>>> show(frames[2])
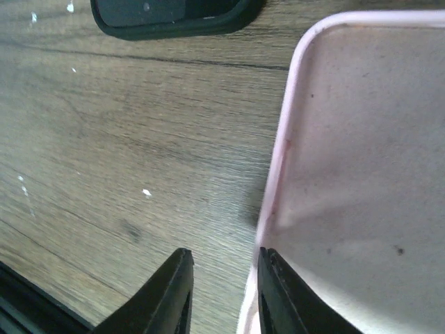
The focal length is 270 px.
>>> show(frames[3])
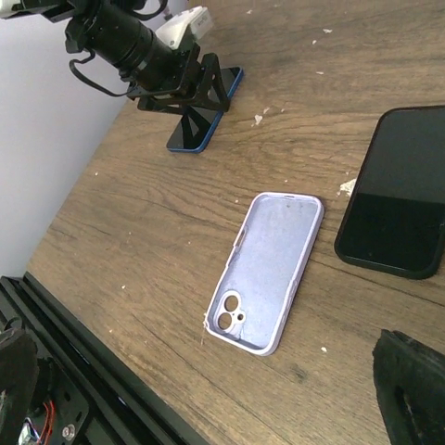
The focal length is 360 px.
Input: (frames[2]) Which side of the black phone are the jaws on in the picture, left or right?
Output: right
